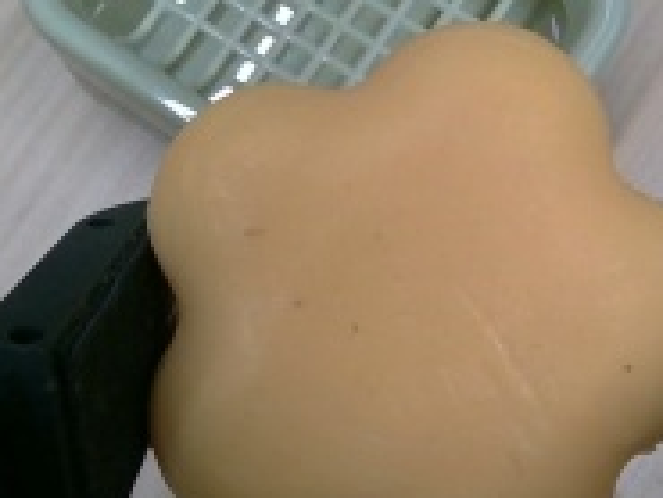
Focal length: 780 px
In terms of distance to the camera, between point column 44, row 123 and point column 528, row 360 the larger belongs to point column 44, row 123.
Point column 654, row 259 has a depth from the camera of 7.6 cm.
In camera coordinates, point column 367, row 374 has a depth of 7.6 cm.
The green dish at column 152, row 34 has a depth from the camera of 18.9 cm.
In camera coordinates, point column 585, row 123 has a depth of 8.1 cm.
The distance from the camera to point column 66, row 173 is 19.9 cm.
